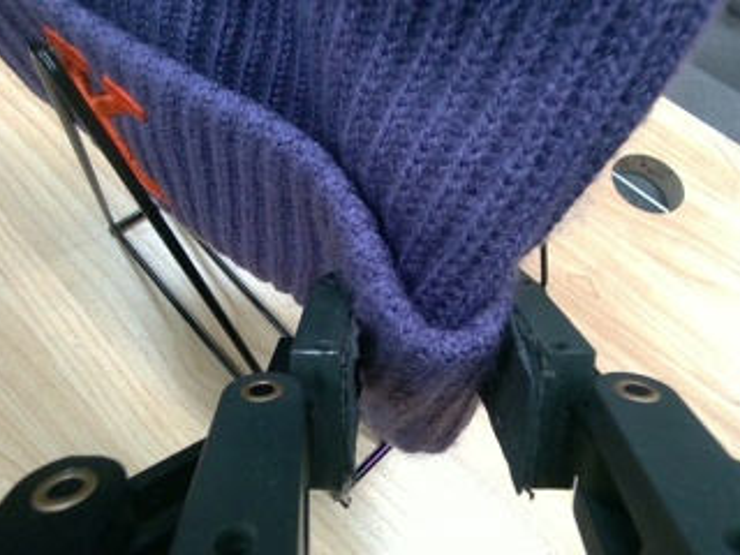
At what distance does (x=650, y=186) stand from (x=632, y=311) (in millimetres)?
103

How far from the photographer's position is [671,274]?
0.298 m

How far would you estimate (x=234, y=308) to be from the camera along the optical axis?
0.877ft

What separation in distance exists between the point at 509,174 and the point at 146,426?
0.755ft

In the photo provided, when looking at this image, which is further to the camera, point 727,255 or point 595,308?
point 727,255

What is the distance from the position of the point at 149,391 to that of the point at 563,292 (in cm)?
22.7

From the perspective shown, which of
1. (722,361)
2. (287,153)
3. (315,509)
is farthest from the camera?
(722,361)

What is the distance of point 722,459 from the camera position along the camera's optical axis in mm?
52

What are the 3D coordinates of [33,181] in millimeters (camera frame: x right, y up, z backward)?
(-197, 56, -296)

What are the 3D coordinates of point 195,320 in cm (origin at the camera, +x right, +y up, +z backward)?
(-9.1, -2.2, -26.2)

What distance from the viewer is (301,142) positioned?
0.075m

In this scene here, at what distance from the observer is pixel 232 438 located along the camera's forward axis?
5.4cm

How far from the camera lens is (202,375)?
0.821ft

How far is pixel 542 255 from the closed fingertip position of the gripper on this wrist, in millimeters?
206

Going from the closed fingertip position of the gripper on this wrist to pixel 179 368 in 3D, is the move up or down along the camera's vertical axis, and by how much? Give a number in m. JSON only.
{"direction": "down", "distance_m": 0.039}

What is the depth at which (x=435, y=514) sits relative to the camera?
22.9cm

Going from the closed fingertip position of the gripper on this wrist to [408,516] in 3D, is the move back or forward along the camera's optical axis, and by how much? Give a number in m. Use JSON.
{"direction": "forward", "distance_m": 0.116}

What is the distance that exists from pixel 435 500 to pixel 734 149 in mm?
323

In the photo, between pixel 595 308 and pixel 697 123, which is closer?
pixel 595 308

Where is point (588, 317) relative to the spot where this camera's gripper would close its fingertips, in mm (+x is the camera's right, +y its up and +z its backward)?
(112, -16, -168)

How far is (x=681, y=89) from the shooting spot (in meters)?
1.234

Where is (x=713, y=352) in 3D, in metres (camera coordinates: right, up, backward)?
(0.192, -0.042, -0.276)

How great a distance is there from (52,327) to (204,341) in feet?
0.255

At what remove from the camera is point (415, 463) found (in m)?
0.239

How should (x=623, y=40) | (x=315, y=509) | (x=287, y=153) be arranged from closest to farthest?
(x=623, y=40) → (x=287, y=153) → (x=315, y=509)

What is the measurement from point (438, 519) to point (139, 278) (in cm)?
19.5

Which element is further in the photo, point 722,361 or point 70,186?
point 70,186
